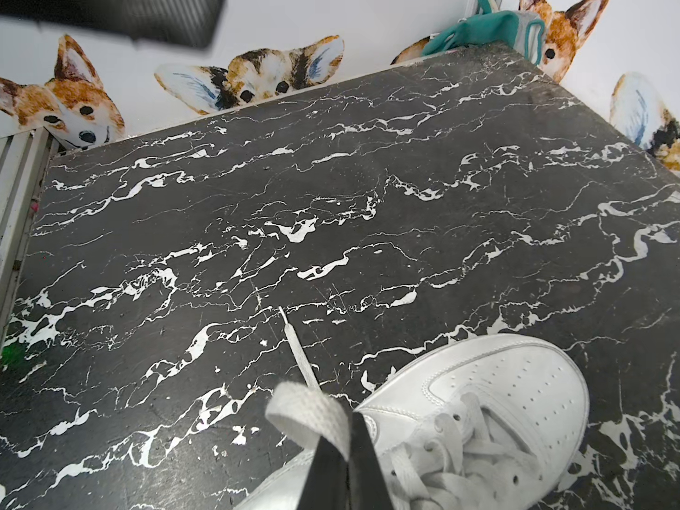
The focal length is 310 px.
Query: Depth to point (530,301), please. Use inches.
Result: 11.0 in
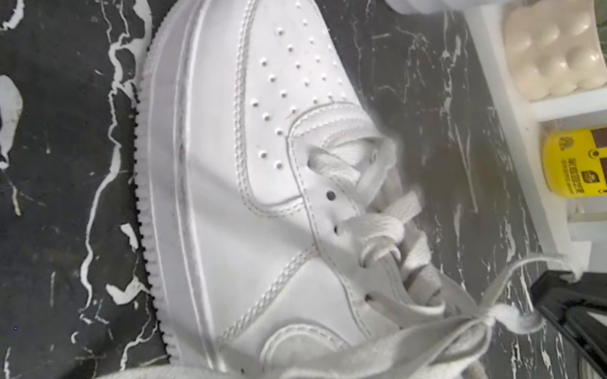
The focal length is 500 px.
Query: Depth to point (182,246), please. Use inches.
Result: 7.4 in
